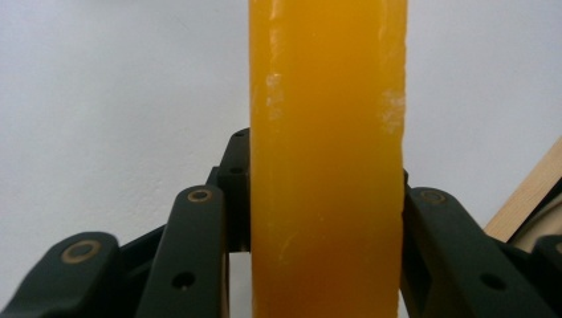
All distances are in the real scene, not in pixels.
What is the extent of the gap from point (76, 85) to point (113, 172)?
5.4 cm

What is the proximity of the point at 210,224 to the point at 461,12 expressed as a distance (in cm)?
19.7

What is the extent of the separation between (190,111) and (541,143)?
21.5cm

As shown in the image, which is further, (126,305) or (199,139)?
(199,139)

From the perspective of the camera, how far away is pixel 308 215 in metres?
0.069

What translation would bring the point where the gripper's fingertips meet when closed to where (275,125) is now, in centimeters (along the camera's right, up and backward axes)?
(-0.6, 0.3, 3.9)

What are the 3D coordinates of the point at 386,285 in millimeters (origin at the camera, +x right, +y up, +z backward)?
(26, -32, -71)

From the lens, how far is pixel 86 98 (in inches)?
6.38

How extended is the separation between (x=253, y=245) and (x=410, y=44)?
0.159m

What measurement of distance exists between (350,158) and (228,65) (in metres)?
0.121

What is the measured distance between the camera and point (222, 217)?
0.226ft

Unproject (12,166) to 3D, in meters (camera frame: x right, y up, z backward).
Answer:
(-0.150, -0.004, -0.159)

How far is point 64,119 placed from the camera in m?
0.161

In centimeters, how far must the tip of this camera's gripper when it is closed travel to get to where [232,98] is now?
7.4

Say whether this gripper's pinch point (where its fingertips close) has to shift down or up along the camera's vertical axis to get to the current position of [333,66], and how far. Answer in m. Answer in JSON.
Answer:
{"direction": "up", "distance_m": 0.017}

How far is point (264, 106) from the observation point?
0.069 metres

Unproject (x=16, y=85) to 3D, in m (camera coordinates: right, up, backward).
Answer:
(-0.148, 0.041, -0.160)

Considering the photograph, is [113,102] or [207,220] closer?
[207,220]

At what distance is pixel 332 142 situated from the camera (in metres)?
0.068

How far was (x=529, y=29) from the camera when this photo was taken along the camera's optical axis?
6.98 inches

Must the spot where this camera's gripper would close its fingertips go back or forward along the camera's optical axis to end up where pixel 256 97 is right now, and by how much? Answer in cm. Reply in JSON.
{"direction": "back", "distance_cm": 3.7}

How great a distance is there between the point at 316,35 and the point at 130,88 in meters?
0.136

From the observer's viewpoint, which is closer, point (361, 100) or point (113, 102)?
point (361, 100)

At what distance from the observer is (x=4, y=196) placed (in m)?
0.158

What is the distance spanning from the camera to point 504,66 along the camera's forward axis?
0.176 metres
